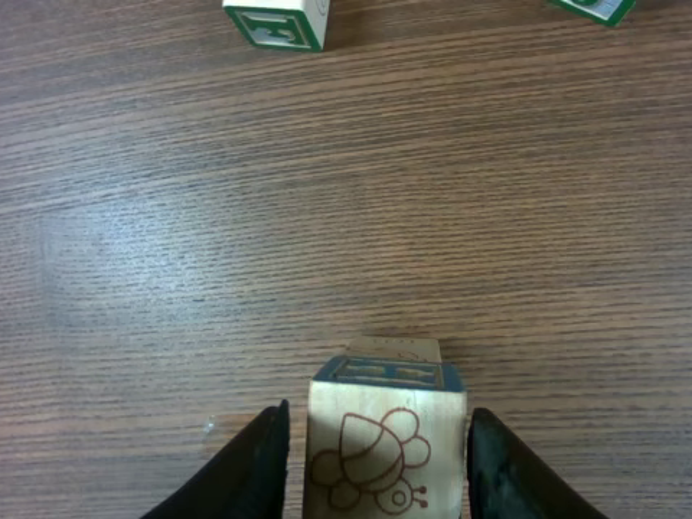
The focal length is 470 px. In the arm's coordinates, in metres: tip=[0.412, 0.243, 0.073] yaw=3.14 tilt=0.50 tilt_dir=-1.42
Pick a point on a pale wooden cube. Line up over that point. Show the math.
Pale wooden cube: at (387, 402)
Spot straight below the gripper: (376, 429)
Gap right in the image ~ 0.002 m
Gap up in the image ~ 0.008 m
Image right, in the arm's axes = (cos(yaw), sin(yaw)) = (cos(3.14), sin(3.14)) = (-1.000, 0.002)
Image up, in the arm's axes = (-sin(yaw), cos(yaw)) = (-0.002, -1.000)
Move = gap right * image right + gap up * image up = 0.002 * (-1.000, 0.002) + 0.008 * (-0.002, -1.000) = (-0.002, -0.008) m
Goal = tip + move = (0.412, 0.243) + (-0.002, -0.008) = (0.410, 0.235) m
Length of the move = sqrt((-0.002)**2 + (-0.008)**2) = 0.008 m
Lined up before the move (within 0.02 m)? 0.008 < 0.02, so yes
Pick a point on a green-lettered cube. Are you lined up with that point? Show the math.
Green-lettered cube: at (281, 23)
Spot straight below the gripper: (376, 429)
Gap right in the image ~ -0.042 m
Gap up in the image ~ 0.126 m
Image right, in the arm's axes = (cos(yaw), sin(yaw)) = (cos(3.14), sin(3.14)) = (-1.000, 0.002)
Image up, in the arm's axes = (-sin(yaw), cos(yaw)) = (-0.002, -1.000)
Move = gap right * image right + gap up * image up = -0.042 * (-1.000, 0.002) + 0.126 * (-0.002, -1.000) = (0.042, -0.126) m
Goal = tip + move = (0.412, 0.243) + (0.042, -0.126) = (0.454, 0.117) m
Length of the move = sqrt(0.042**2 + (-0.126)**2) = 0.133 m
Lined up (within 0.02 m)? 0.133 >= 0.02, so no
